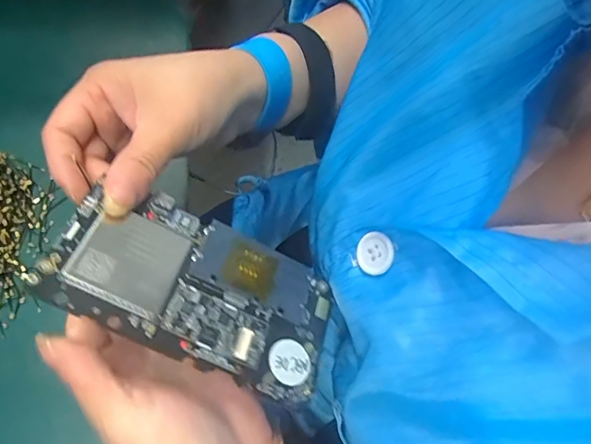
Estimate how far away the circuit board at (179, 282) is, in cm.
20.5
